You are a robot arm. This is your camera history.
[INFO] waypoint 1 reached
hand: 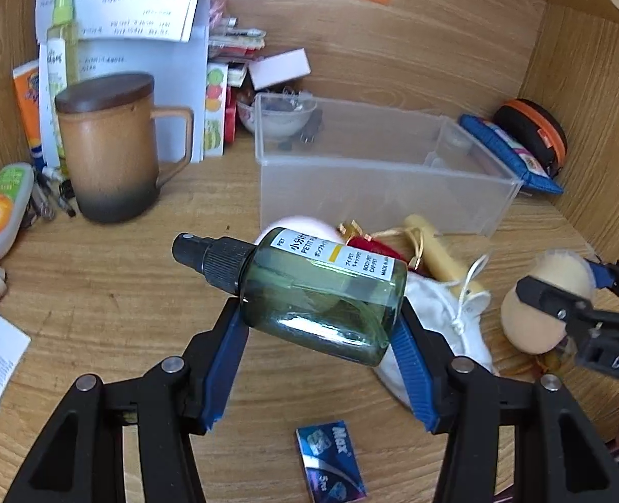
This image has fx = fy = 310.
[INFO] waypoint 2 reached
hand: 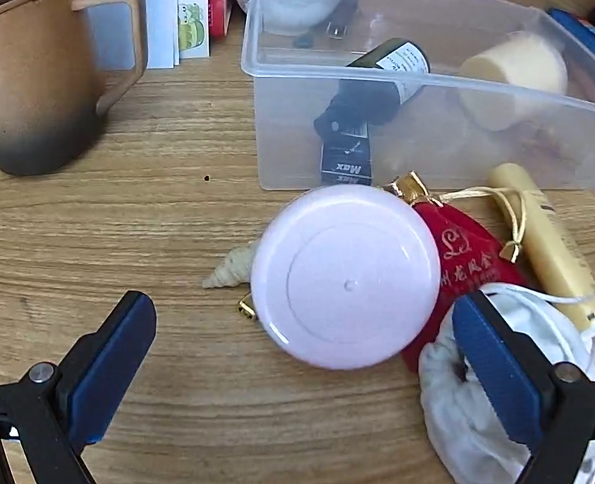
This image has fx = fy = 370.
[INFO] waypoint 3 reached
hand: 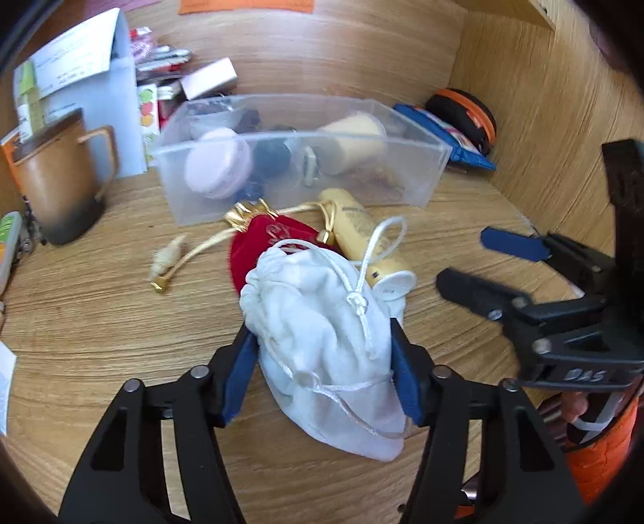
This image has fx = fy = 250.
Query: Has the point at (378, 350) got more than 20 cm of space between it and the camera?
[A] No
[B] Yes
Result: [A]
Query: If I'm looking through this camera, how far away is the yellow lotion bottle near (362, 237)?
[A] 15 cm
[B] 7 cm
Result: [A]
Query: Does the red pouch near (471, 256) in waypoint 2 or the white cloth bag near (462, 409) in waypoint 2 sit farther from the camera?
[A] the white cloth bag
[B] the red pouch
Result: [B]
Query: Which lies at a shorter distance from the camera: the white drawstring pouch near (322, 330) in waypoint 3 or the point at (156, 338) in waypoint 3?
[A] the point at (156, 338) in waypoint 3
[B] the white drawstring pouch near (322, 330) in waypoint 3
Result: [B]
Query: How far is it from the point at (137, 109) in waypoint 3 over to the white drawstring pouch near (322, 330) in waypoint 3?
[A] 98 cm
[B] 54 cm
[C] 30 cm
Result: [C]
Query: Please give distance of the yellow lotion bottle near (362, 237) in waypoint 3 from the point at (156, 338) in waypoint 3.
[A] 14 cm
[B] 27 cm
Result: [A]
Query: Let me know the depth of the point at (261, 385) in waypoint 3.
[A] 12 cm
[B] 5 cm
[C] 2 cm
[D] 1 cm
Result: [A]
